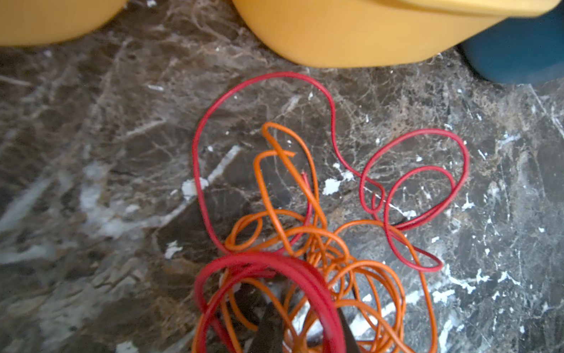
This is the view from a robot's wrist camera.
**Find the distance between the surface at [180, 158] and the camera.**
98 millimeters.

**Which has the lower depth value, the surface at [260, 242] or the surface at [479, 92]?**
The surface at [260, 242].

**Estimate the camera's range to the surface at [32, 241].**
81 millimeters.

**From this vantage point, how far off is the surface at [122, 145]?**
92 millimeters.

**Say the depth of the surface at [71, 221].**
84 millimeters.

